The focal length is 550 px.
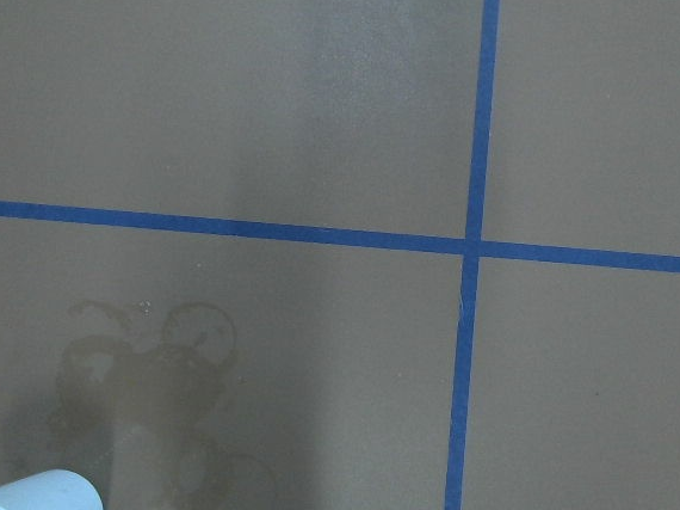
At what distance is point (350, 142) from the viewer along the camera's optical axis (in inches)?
13.67

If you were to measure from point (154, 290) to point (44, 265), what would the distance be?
0.072 metres

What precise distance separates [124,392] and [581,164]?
0.319 metres

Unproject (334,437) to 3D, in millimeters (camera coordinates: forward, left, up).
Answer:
(339, 3, -113)

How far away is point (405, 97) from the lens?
348 millimetres

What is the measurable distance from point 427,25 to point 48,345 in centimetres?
31.3

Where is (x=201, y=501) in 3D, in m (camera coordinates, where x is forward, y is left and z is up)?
(0.337, 0.086, -0.152)

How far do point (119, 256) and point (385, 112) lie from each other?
0.625 ft

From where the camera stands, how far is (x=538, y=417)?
1.110 feet

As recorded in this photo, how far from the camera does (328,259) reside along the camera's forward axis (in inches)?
13.54

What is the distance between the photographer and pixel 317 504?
0.337 metres

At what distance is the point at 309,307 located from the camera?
34.3cm

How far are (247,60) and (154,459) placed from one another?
0.842 ft

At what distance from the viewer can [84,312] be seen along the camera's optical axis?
34.4 cm

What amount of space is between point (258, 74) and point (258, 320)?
15.6cm

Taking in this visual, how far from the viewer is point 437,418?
0.339 metres

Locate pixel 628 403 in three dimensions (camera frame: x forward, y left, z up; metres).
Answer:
(0.338, -0.177, -0.091)

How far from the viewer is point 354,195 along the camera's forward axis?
346 mm
